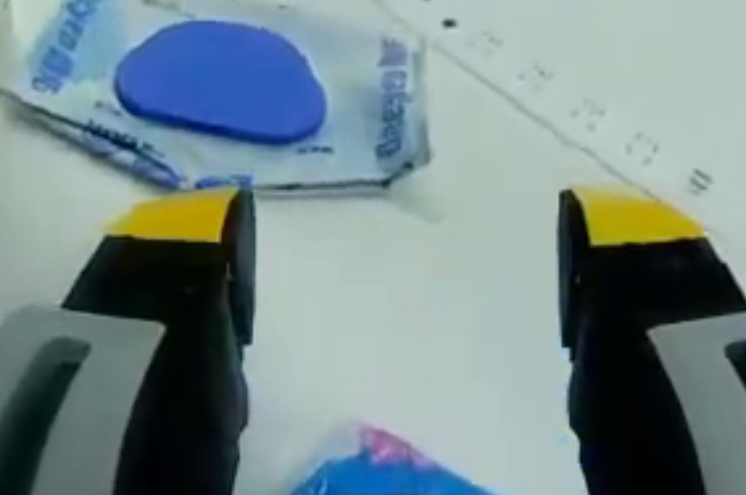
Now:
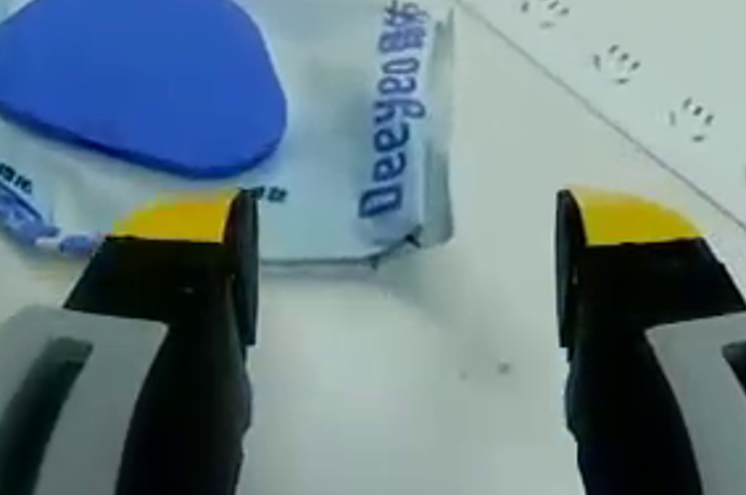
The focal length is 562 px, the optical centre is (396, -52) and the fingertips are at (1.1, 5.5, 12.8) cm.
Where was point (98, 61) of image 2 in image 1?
[200, 77]
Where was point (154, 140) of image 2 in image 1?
[242, 121]
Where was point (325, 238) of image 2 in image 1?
[355, 171]
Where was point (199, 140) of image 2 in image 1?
[271, 119]
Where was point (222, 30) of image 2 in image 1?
[278, 56]
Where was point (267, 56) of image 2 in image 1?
[310, 70]
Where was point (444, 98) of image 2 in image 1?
[421, 91]
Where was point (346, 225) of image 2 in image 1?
[368, 163]
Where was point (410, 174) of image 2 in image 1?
[405, 132]
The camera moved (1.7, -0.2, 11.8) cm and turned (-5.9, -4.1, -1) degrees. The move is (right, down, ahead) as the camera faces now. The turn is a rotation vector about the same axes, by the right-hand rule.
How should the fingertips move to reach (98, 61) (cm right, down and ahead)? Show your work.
In image 1: (200, 77)
Lens distortion: too large to triangulate
Estimated depth ≈ 16.4 cm
Right of the camera ≈ -9.9 cm
Down from the camera ≈ 3.8 cm
From the fingertips = (right, down, depth) − fingertips = (-9.9, 3.8, 16.4) − (1.1, 5.5, 12.8) = (-11.0, -1.7, 3.6) cm
Between the fingers? no
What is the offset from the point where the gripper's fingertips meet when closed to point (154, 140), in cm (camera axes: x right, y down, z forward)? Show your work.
In image 1: (242, 121)
Lens distortion: too large to triangulate
Estimated depth ≈ 14.9 cm
Right of the camera ≈ -7.2 cm
Down from the camera ≈ 5.8 cm
From the fingertips = (right, down, depth) − fingertips = (-7.2, 5.8, 14.9) − (1.1, 5.5, 12.8) = (-8.3, 0.3, 2.1) cm
Between the fingers? no
